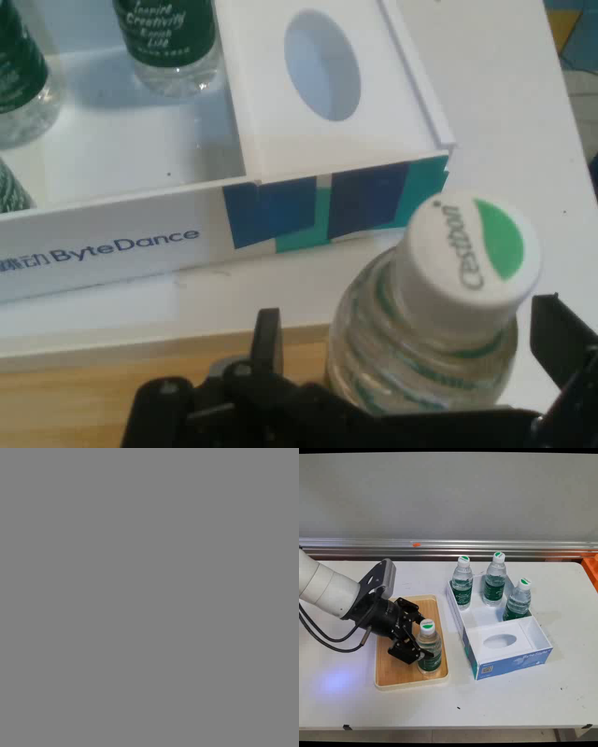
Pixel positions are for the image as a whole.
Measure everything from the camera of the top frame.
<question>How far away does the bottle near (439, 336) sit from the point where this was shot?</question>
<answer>13.9 centimetres</answer>
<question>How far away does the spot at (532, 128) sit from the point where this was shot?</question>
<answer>39.7 centimetres</answer>
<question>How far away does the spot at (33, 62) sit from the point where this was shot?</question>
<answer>34.9 centimetres</answer>
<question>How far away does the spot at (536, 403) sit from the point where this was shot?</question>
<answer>29.9 centimetres</answer>
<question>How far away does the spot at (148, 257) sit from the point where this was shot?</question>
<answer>31.5 centimetres</answer>
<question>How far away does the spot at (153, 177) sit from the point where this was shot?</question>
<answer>36.7 centimetres</answer>
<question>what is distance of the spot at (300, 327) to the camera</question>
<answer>29.2 centimetres</answer>
